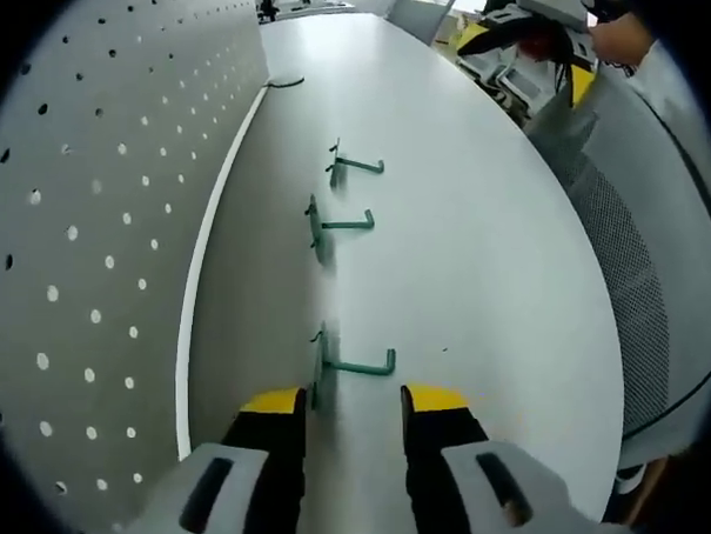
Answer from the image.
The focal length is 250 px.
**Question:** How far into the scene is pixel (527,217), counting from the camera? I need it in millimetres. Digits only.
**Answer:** 176

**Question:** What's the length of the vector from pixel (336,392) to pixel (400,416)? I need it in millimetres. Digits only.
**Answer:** 37

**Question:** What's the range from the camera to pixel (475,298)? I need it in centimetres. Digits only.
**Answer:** 14.5

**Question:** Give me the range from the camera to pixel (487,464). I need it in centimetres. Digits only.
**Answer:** 4.7

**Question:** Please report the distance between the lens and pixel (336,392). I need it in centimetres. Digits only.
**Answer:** 12.1

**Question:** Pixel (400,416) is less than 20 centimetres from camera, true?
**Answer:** yes

